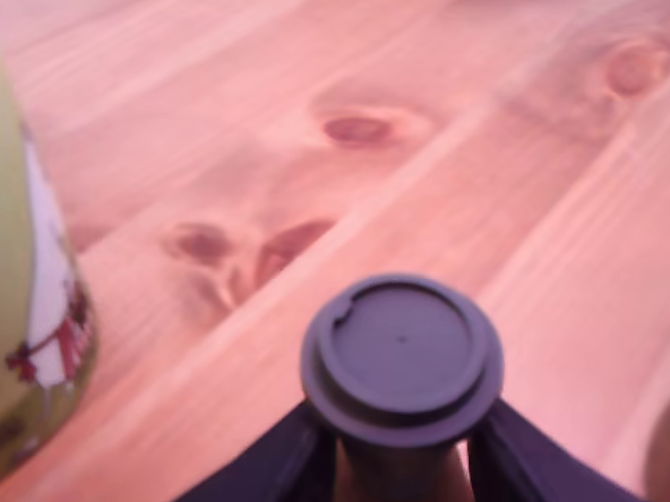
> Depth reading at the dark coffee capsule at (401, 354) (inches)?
4.3
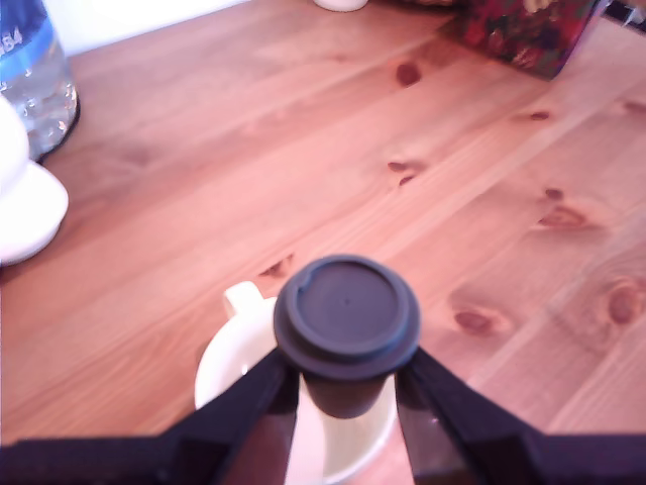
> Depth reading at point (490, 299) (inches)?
12.2
